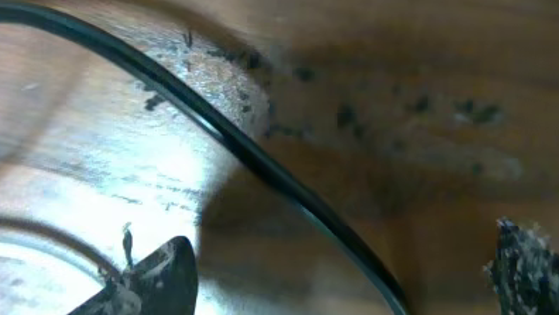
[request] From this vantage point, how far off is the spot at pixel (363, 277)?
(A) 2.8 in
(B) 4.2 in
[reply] B
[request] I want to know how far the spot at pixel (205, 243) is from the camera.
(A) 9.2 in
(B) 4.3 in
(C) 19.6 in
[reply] B
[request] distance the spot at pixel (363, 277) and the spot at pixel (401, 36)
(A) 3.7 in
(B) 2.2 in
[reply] B
